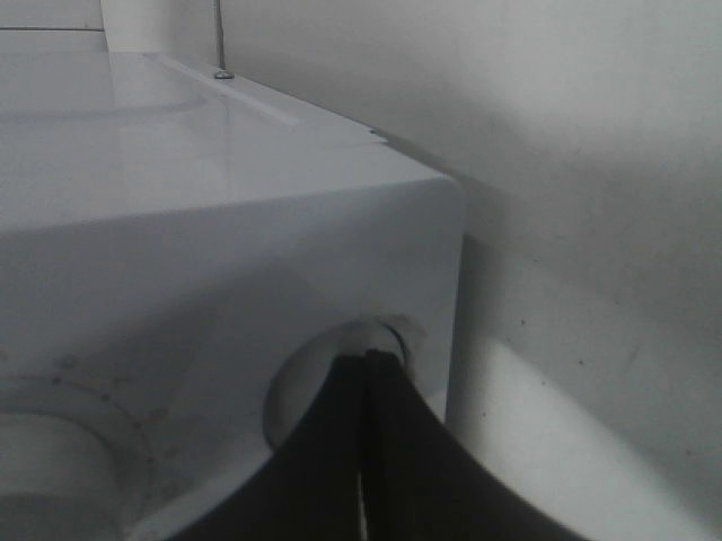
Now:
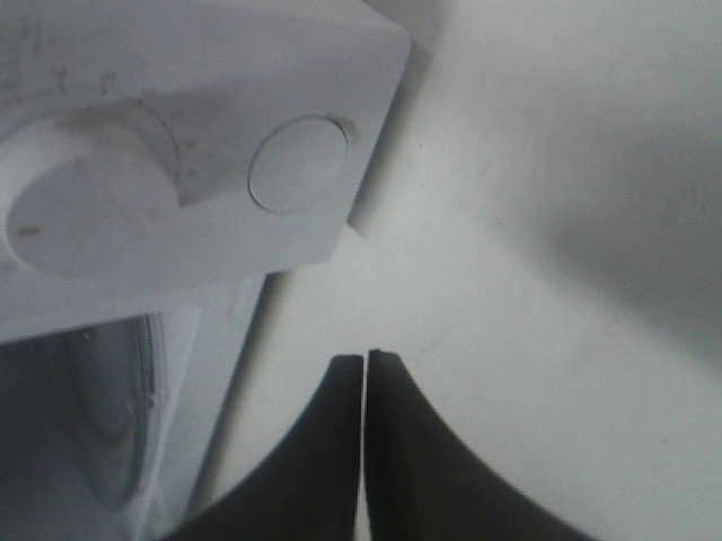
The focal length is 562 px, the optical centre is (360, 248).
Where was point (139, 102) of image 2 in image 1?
[53, 383]
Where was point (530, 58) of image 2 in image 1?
[659, 169]
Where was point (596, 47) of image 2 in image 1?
out of view
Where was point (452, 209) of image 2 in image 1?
[598, 418]
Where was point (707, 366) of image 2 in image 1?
out of view
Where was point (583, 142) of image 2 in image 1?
out of view
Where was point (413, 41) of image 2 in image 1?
[478, 182]
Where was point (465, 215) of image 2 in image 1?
[622, 430]
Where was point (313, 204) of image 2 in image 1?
hidden
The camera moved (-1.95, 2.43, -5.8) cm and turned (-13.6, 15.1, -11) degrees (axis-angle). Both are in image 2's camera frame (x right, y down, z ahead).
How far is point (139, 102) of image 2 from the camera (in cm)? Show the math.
Same point in image 1: (53, 383)
Lens distortion: small
Without the rotation = (53, 383) rotated by (13.6, -15.1, 11) degrees = (-181, 173)
Shift in x = -181 - 139 = -320 px
Pixels from centre = -181 - 360 = -541 px
Depth = (focal length · move right - pixels from centre · move ahead) / shift = (562 · (-1.95) - (-541) · (-5.8)) / (-320) = (-1095.9 - 3137.8) / (-320) = -4233.7 / (-320) = 13.2 cm
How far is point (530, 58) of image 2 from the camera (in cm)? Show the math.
Same point in image 1: (659, 169)
Lens distortion: small
Without the rotation = (659, 169) rotated by (13.6, -15.1, 11) degrees = (520, 85)
Shift in y = 85 - 58 = 27 px
Pixels from centre = 85 - 248 = -163 px
Depth = (focal length · move down - pixels from centre · move ahead) / shift = (562 · 2.43 - (-163) · (-5.8)) / 27 = (1365.66 - 945.4) / 27 = 420.26 / 27 = 15.6 cm
